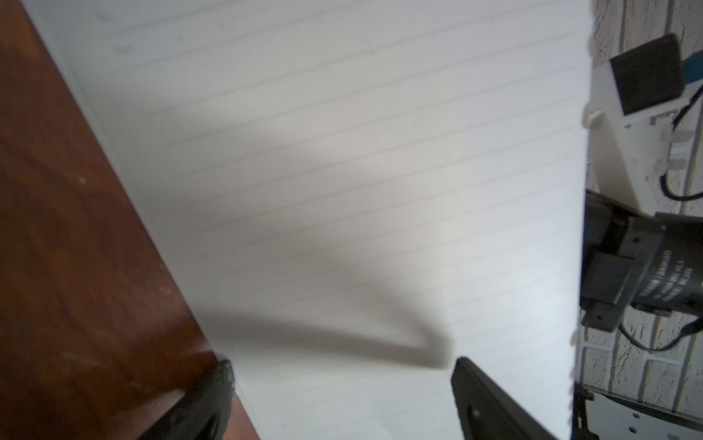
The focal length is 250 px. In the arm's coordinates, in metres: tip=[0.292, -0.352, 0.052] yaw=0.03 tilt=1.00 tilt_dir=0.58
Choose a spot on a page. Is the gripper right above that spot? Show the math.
Page: at (345, 150)
Spot straight below the gripper: (336, 358)
Gap right in the image ≈ -0.019 m, ignoring height (the point only appears right of the landing spot because of the viewpoint)
Gap up in the image ≈ 0.071 m
Image right, in the arm's axes = (cos(yaw), sin(yaw)) = (cos(0.03), sin(0.03)) = (1.000, 0.030)
Image up, in the arm's axes = (-sin(yaw), cos(yaw)) = (-0.030, 1.000)
Move = gap right * image right + gap up * image up = -0.019 * (1.000, 0.030) + 0.071 * (-0.030, 1.000) = (-0.021, 0.070) m
New position = tip + move = (0.292, -0.352) + (-0.021, 0.070) = (0.271, -0.282) m
Distance to move = sqrt((-0.021)^2 + 0.070^2) = 0.073 m
Lined up (within 0.02 m)? 0.073 >= 0.02, so no
